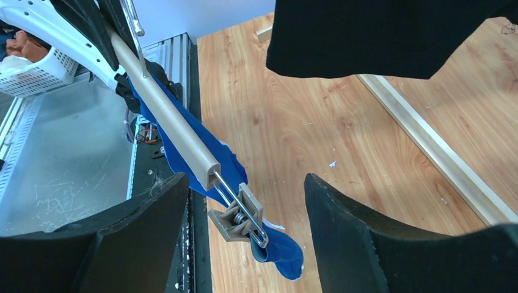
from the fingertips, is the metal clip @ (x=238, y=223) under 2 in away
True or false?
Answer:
True
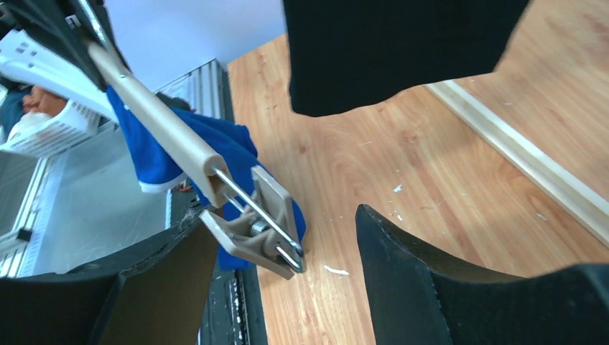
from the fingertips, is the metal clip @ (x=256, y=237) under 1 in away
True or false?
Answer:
False
